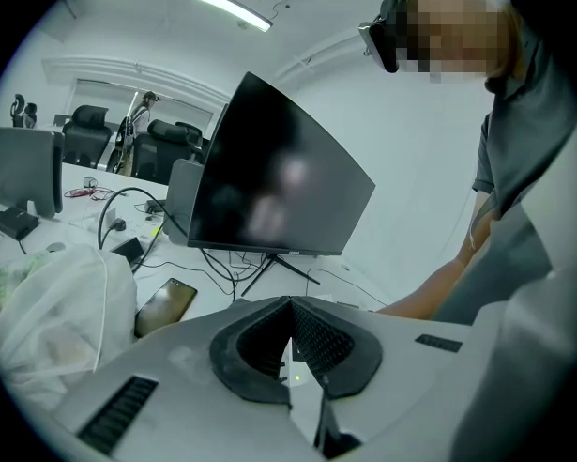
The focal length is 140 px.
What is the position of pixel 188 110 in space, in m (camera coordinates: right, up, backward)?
(-2.079, 2.502, -2.000)

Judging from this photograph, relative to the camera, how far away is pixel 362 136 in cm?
100.2

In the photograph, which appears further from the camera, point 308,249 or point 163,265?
point 308,249

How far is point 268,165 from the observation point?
283 mm

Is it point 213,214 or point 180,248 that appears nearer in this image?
point 213,214

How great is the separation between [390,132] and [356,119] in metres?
0.388

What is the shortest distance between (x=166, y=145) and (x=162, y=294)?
1413 millimetres

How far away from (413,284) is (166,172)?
2121 millimetres

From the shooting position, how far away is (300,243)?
1.512 ft

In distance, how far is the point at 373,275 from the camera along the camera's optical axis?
2.745 ft

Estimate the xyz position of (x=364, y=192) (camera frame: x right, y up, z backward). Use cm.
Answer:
(31.1, 15.8, -52.8)

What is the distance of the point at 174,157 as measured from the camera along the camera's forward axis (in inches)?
39.93

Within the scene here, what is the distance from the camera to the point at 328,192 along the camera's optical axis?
1.370ft

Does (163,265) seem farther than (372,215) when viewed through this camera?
No

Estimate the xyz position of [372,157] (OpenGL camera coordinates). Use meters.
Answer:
(0.654, 0.573, -0.939)

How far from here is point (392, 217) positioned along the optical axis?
802mm

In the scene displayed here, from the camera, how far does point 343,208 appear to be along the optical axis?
500 millimetres

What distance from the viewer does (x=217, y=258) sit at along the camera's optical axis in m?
0.422

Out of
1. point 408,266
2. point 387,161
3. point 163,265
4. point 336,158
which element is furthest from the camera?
point 387,161

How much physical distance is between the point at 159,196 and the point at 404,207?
4.567ft

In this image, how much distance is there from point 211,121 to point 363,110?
2.879 metres

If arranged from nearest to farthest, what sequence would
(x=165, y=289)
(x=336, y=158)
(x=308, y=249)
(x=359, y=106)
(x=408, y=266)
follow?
1. (x=165, y=289)
2. (x=336, y=158)
3. (x=308, y=249)
4. (x=408, y=266)
5. (x=359, y=106)

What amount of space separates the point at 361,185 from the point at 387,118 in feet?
3.191
